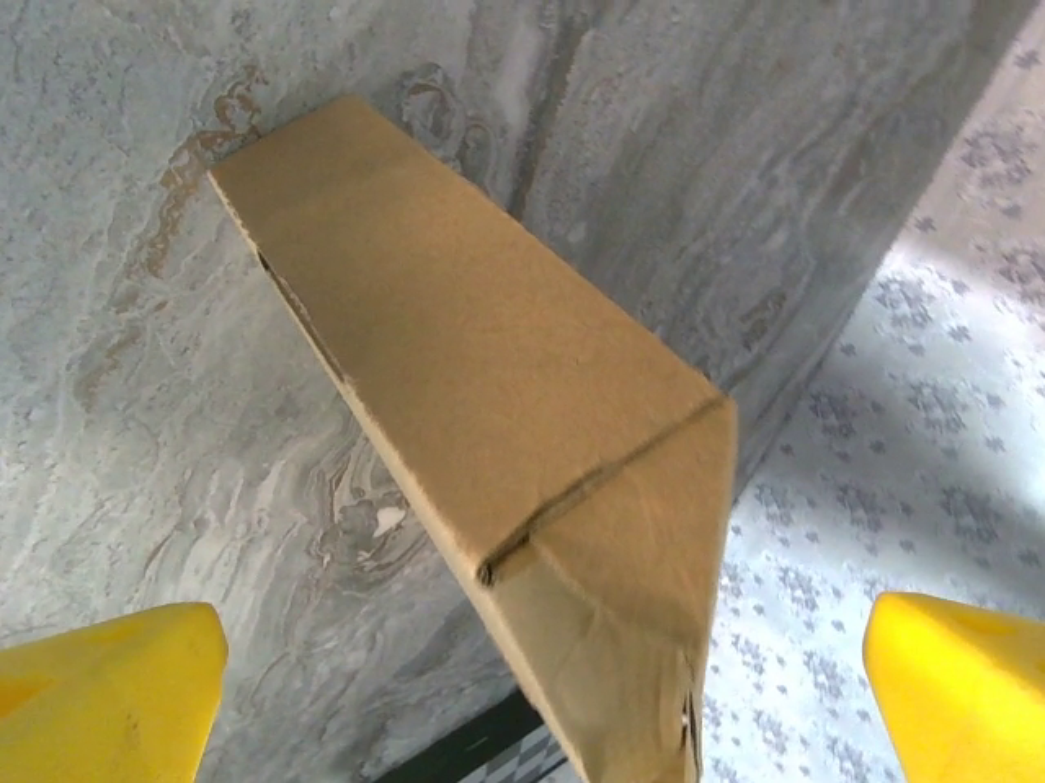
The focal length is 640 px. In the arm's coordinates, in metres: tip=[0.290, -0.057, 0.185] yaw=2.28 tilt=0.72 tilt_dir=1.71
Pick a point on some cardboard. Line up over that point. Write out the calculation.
Cardboard: pixel (552, 444)
Spot straight below the gripper: (472, 544)
Offset right in the picture ≈ 0.019 m
Offset up in the picture ≈ 0.006 m
Picture right, in the arm's axes = (cos(yaw), sin(yaw)) = (cos(2.28), sin(2.28)) = (-0.651, 0.759)
Picture up, in the arm's axes = (-sin(yaw), cos(yaw)) = (-0.759, -0.651)
Move = offset right × picture right + offset up × picture up = 0.019 × (-0.651, 0.759) + 0.006 × (-0.759, -0.651) = (-0.017, 0.011) m
Target = tip + move = (0.290, -0.057) + (-0.017, 0.011) = (0.273, -0.046) m
Distance to move = √((-0.017)² + 0.011²) = 0.02025 m
Lined up before the move (within 0.02 m)? 0.02025 ≥ 0.02, so no
